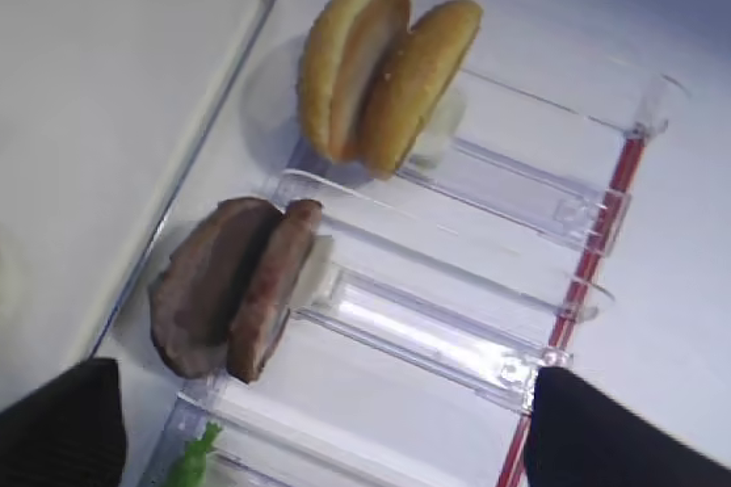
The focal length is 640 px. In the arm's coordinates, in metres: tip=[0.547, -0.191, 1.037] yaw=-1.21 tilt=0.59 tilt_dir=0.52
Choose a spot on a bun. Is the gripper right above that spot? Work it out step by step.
Bun: at (365, 15)
Spot straight below the gripper: (377, 394)
Gap right in the image ~ 0.000 m
Gap up in the image ~ 0.165 m
Image right, in the arm's axes = (cos(yaw), sin(yaw)) = (cos(-1.21), sin(-1.21)) = (0.353, -0.936)
Image up, in the arm's axes = (-sin(yaw), cos(yaw)) = (0.936, 0.353)
Move = gap right * image right + gap up * image up = 0.000 * (0.353, -0.936) + 0.165 * (0.936, 0.353) = (0.154, 0.058) m
New position = tip + move = (0.547, -0.191) + (0.154, 0.058) = (0.701, -0.133) m
Distance to move = sqrt(0.154**2 + 0.058**2) = 0.165 m
Lined up (within 0.02 m)? 0.165 >= 0.02, so no
